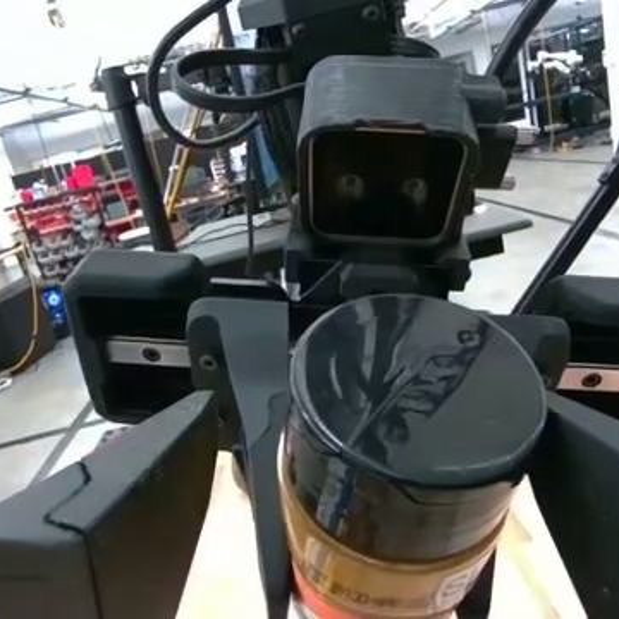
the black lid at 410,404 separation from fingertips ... 0.9 inches
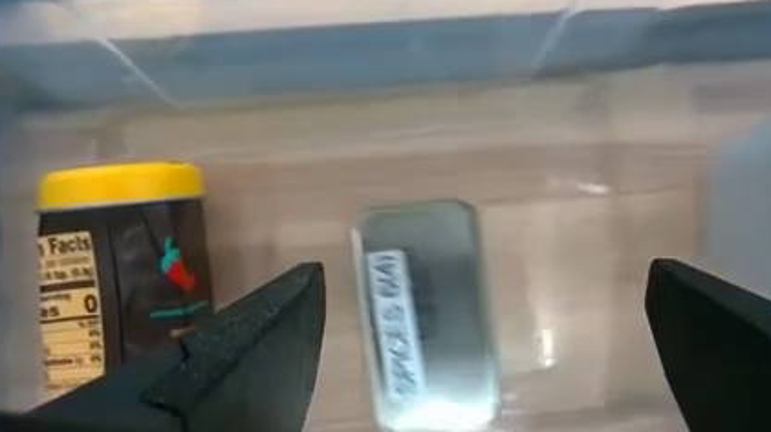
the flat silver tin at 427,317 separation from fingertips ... 4.8 inches
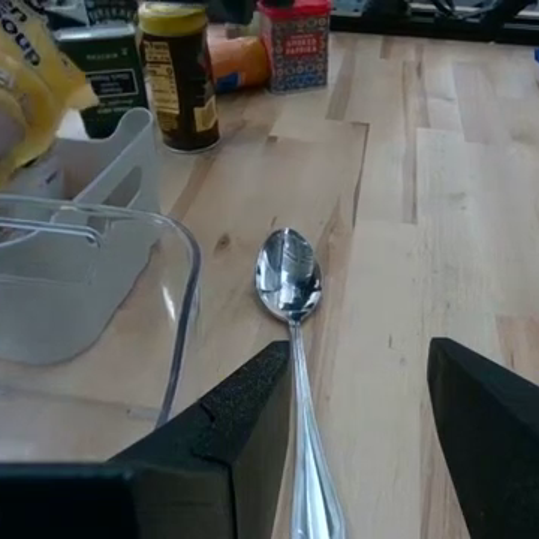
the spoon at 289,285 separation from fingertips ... 6.4 inches
